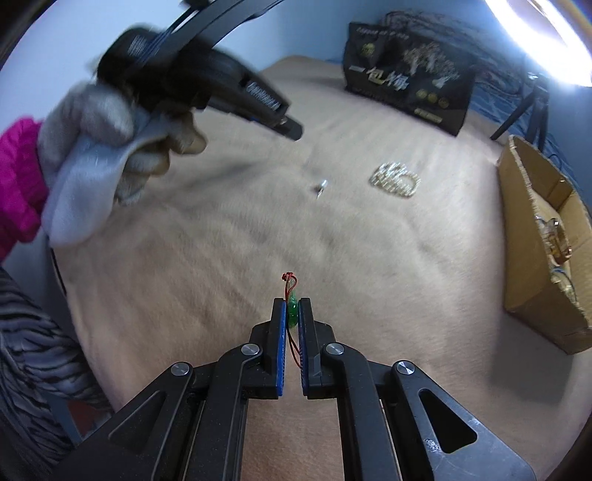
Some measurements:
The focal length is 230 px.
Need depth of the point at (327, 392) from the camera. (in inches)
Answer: 2.5 in
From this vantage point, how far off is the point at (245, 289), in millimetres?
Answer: 165 mm
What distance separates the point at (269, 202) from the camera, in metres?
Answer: 0.207 m
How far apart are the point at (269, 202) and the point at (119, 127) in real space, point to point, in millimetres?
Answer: 145 mm
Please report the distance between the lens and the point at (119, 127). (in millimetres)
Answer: 85 mm
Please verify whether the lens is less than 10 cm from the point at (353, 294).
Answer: No
